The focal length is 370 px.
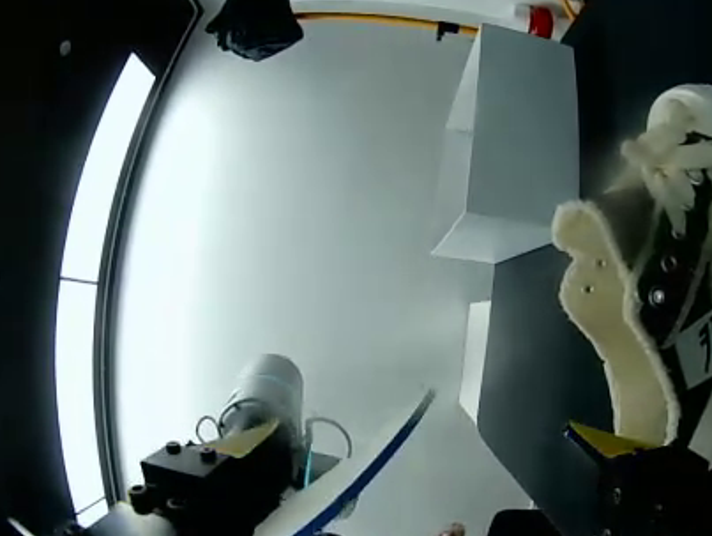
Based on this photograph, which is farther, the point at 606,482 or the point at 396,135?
the point at 396,135

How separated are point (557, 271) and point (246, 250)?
1.486 metres

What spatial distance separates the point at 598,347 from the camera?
19.2cm

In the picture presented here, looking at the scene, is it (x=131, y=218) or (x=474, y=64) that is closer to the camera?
(x=474, y=64)

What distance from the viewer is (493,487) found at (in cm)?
143.0

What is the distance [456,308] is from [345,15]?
1336 millimetres

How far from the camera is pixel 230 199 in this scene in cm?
173.9

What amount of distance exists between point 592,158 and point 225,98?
6.470 feet

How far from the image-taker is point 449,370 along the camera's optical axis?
60.47 inches

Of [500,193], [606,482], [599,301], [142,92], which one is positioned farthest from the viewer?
[142,92]

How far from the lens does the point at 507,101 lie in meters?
0.399

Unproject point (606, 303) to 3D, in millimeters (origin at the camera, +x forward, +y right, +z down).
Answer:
(189, 151, 20)

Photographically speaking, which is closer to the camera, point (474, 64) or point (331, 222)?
point (474, 64)

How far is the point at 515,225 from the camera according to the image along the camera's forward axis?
15.85 inches

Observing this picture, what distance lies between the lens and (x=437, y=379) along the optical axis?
1536 mm

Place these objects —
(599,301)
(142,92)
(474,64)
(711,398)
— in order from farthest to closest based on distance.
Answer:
(142,92), (474,64), (599,301), (711,398)

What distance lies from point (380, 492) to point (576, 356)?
57.77 inches

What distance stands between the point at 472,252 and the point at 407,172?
111.5 centimetres

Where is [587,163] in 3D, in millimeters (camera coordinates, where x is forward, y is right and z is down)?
(365, 265, -131)

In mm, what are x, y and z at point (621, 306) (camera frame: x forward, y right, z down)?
(185, 161, 22)

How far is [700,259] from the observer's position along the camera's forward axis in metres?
0.123

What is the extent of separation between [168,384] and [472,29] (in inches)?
82.14

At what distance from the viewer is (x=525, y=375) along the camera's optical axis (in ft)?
1.591
